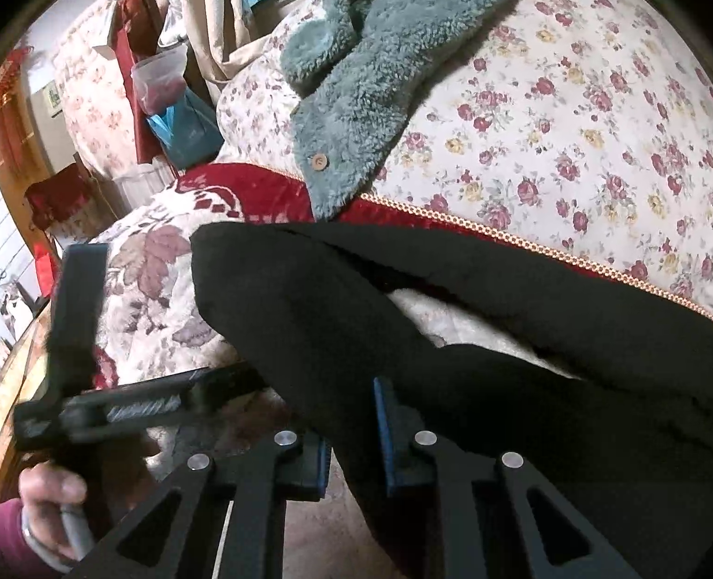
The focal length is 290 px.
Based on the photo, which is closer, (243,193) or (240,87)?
(243,193)

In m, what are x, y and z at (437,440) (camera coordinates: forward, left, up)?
(0.073, -0.024, -0.044)

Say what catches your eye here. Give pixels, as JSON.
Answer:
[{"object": "bed", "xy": [587, 128]}]

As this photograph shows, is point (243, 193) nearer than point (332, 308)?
No

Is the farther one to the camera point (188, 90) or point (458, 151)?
point (188, 90)

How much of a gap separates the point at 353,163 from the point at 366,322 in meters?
0.262

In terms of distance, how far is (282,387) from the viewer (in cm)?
14.6

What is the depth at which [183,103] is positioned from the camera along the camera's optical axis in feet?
2.002

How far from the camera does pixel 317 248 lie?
0.217m

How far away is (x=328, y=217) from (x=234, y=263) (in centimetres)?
20.5

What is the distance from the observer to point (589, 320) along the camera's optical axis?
140 millimetres

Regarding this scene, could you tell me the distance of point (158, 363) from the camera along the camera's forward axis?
10.12 inches

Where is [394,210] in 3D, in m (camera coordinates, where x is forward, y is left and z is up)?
(0.354, -0.048, 0.102)

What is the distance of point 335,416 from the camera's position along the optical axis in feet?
0.449

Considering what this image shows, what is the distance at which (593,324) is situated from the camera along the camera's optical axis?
137 millimetres

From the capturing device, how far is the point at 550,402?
0.128 m

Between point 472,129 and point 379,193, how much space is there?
0.502 feet

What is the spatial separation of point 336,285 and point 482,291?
0.320 feet
